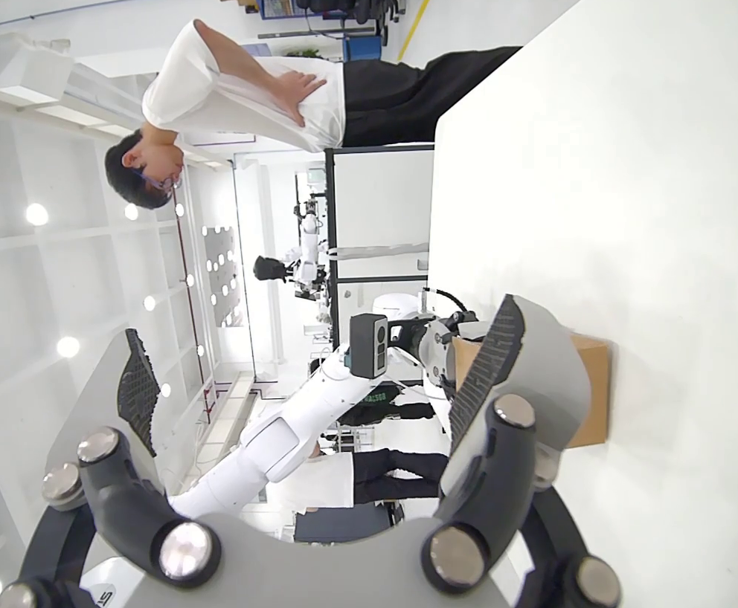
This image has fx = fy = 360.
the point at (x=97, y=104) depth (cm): 612.8
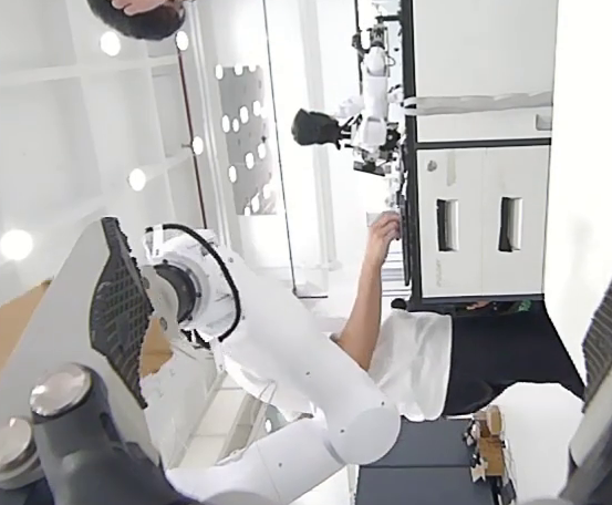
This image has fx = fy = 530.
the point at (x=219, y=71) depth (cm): 758.9
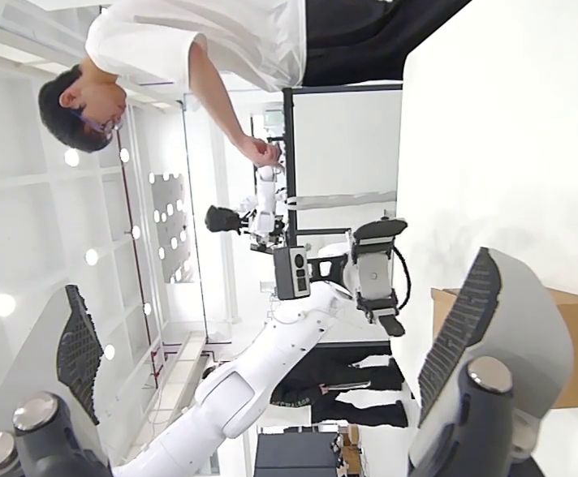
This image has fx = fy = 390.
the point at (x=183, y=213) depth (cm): 767.7
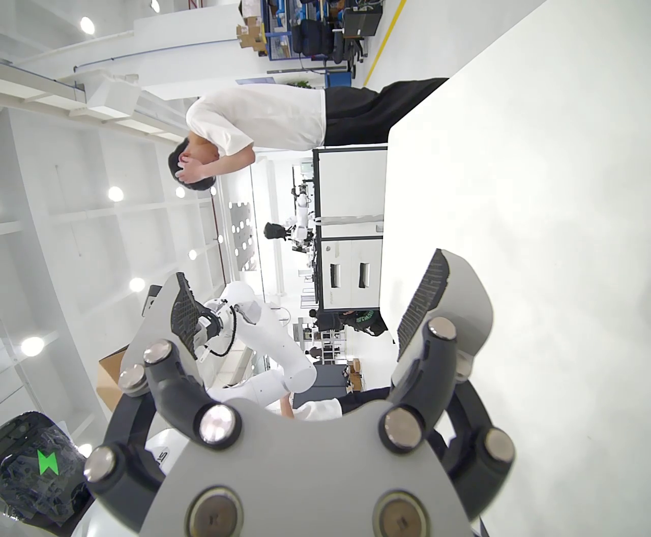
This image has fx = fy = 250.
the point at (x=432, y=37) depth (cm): 159.6
